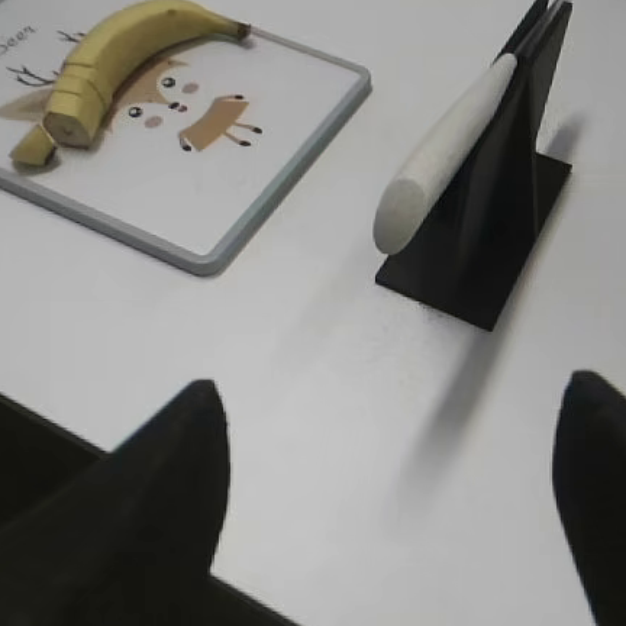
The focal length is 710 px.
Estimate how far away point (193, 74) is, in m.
0.53
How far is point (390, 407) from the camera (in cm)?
38.5
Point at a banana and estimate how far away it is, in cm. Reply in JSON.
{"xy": [147, 28], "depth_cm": 51.9}
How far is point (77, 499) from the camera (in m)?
0.08
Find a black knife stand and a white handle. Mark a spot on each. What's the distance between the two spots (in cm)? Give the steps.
Black knife stand: at (465, 257), depth ≈ 41.6 cm
White handle: at (407, 199), depth ≈ 28.4 cm
Offset in the image plane ≈ 3.9 cm
Depth offset = 41.6 − 28.4 = 13.2 cm
Total distance = √(offset in the image plane² + depth offset²) = √(3.9² + 13.2²) = 13.8 cm
